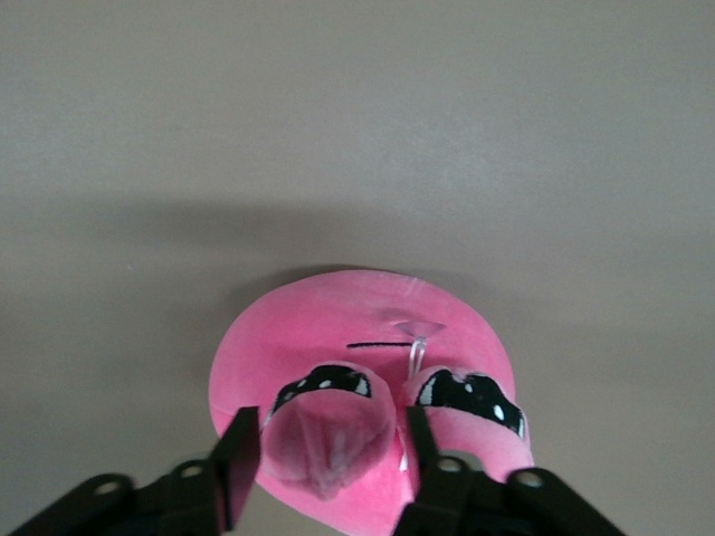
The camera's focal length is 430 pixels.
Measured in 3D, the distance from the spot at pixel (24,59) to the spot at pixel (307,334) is 27.0 centimeters.
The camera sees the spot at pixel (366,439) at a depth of 15.4 centimeters.
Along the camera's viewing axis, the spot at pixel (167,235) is 31.6 centimeters out.
